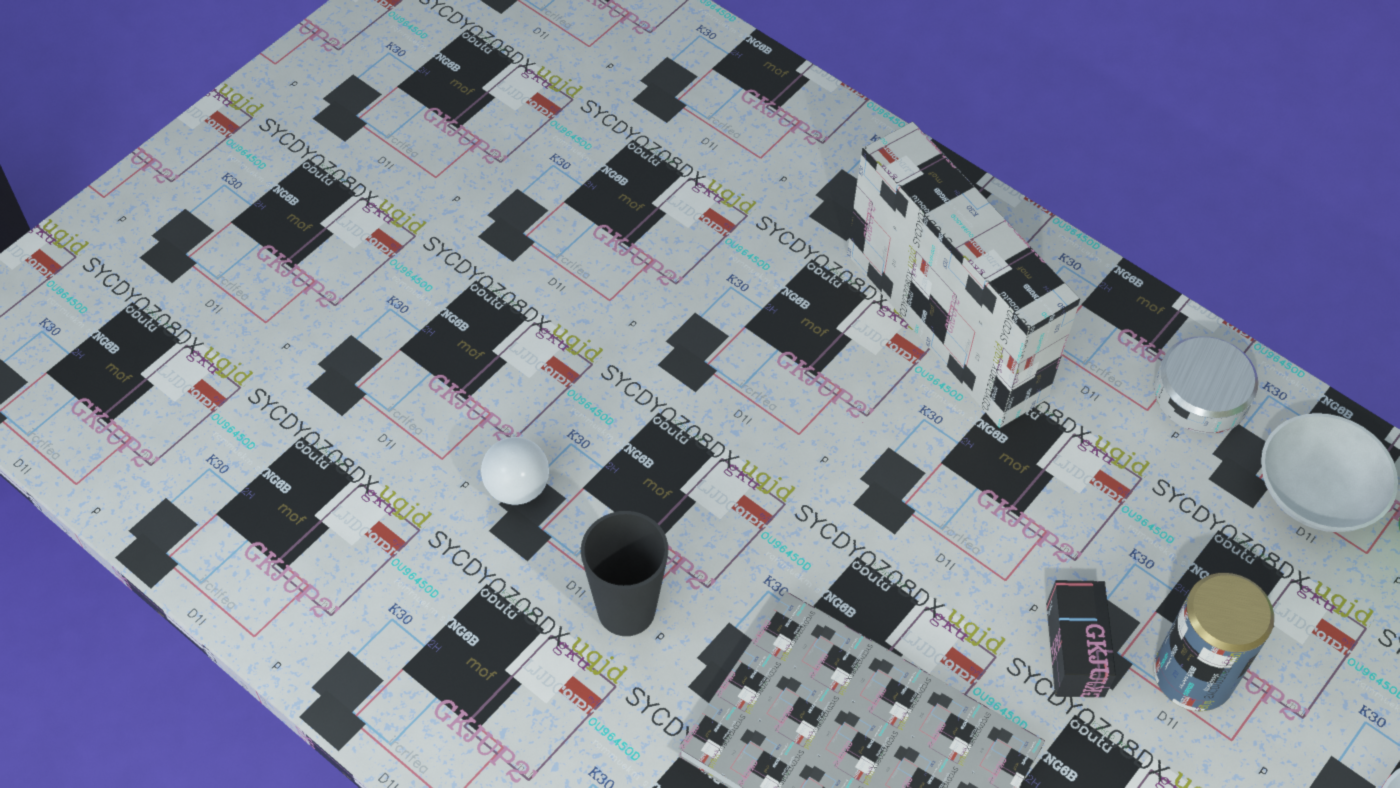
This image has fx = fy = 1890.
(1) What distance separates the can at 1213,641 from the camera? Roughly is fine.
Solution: I'd say 1.4 metres.
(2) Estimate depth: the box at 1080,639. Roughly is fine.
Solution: It's 1.5 metres away.
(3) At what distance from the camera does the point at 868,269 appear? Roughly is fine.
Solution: 1.7 metres or so.
